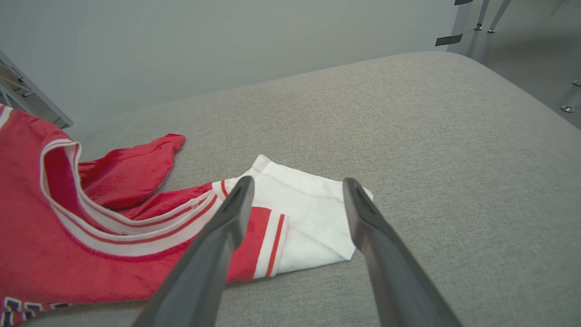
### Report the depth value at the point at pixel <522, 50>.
113.1 cm

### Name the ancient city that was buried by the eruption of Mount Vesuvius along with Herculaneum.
Pompeii

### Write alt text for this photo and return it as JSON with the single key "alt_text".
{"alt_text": "Two dark gripper fingers in front of red and white fabric on a speckled grey-beige surface."}

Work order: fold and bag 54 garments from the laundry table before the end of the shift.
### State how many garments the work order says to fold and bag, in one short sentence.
The work order calls for 54 garments.

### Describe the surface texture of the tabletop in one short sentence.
The tabletop has a fine, speckled grey-beige texture.

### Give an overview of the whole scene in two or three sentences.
A red garment with white trim lies crumpled on a speckled grey-beige surface, with a white piece of fabric beside it. Two dark, blurry gripper fingers reach in from the bottom of the view. A plain pale wall stands behind the surface.

